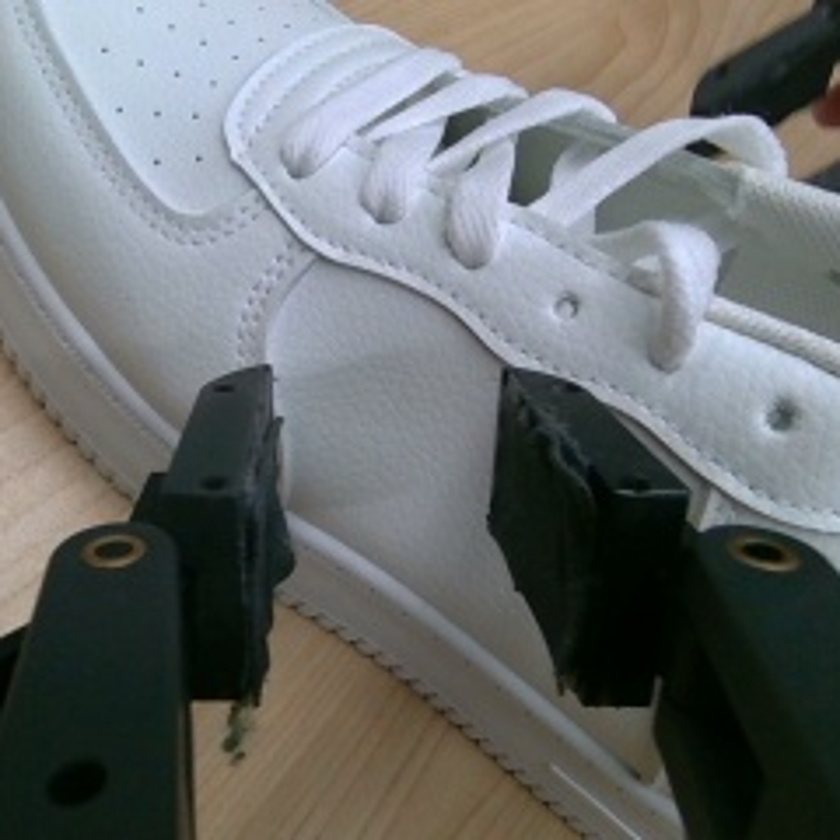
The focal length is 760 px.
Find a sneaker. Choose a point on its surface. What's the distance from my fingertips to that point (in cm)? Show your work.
Where the fingertips would meet: at (379, 433), depth ≈ 11.2 cm
Sneaker: at (243, 183), depth ≈ 12.8 cm
Forward = object depth − fingertip depth = 12.8 − 11.2 = 1.6 cm
Right of the fingertips ≈ -2.1 cm
Down from the fingertips ≈ -4.2 cm
Distance = √(forward² + right² + down²) = √(1.6² + (-2.1)² + (-4.2)²) = 5.0 cm
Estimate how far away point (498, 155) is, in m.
0.12
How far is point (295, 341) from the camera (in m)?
0.13
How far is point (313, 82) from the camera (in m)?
0.14
